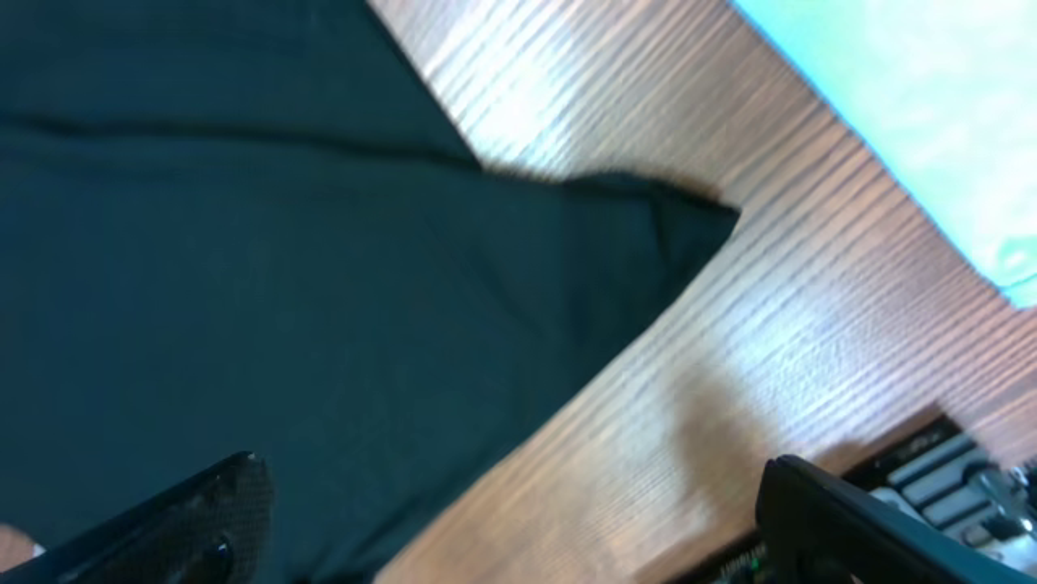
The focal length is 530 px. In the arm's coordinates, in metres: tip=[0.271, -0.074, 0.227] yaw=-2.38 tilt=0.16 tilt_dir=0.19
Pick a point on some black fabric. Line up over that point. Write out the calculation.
Black fabric: pixel (308, 297)
Where the gripper would land: (568, 217)
Error right in the image ~ -0.175 m
Error up in the image ~ -0.064 m
Image right, in the arm's axes = (cos(yaw), sin(yaw)) = (cos(-2.38), sin(-2.38)) = (-0.724, -0.690)
Image up, in the arm's axes = (-sin(yaw), cos(yaw)) = (0.690, -0.724)
Move = error right * image right + error up * image up = -0.175 * (-0.724, -0.690) + (-0.064) * (0.690, -0.724) = (0.083, 0.167) m
Goal = tip + move = (0.271, -0.074) + (0.083, 0.167) = (0.354, 0.093) m
Distance to move = sqrt(0.083**2 + 0.167**2) = 0.186 m
Lined up before the move (within 0.02 m)? 0.186 >= 0.02, so no
